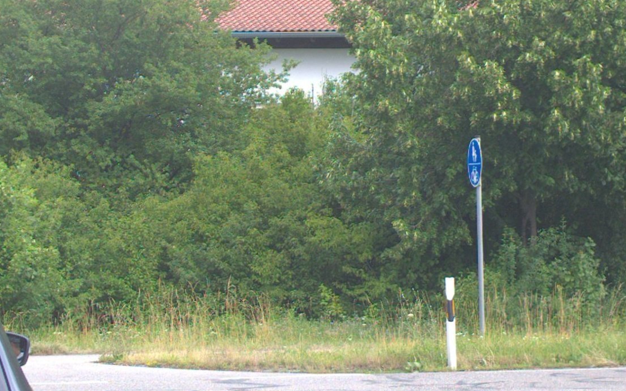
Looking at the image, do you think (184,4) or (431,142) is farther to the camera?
(184,4)

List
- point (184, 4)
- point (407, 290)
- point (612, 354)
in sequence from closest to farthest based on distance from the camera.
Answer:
1. point (612, 354)
2. point (407, 290)
3. point (184, 4)

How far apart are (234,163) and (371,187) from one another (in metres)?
4.08

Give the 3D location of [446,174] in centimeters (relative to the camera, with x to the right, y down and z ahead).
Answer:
(210, -33, 3054)

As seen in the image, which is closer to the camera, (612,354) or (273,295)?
(612,354)

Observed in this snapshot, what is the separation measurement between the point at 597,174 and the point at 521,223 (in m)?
1.47

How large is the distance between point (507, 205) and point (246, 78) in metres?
6.92

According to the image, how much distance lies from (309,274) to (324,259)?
58 centimetres

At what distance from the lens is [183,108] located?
36720 millimetres

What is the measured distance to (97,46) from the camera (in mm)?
35479

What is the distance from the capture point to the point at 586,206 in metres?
32.7

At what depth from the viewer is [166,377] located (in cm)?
2099

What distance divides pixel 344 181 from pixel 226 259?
247cm

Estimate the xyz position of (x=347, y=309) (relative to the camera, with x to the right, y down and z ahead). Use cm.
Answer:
(56, 183, 3137)

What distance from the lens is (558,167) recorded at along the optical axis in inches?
1176

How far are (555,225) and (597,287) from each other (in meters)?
6.22

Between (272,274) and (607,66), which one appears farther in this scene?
(272,274)

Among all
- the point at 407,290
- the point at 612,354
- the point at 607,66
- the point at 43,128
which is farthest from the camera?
the point at 43,128

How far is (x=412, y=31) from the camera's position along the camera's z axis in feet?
107

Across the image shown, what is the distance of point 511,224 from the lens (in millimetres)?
34036

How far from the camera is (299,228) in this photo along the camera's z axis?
32.6 m

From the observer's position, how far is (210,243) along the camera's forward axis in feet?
109

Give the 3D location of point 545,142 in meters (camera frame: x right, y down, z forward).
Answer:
(3.52, -0.79, 29.64)
